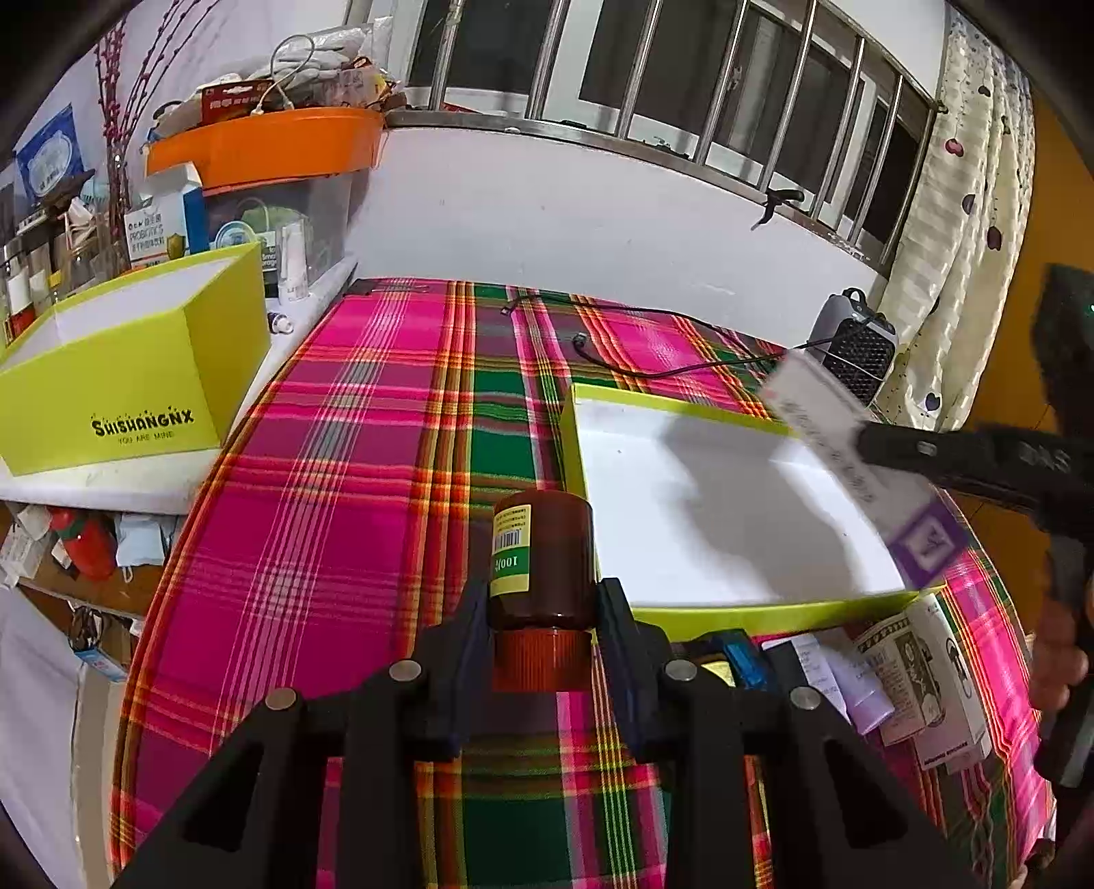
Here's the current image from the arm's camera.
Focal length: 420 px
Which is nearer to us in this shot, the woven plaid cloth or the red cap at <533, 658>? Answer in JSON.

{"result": "red cap"}

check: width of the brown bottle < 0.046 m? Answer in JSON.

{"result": true}

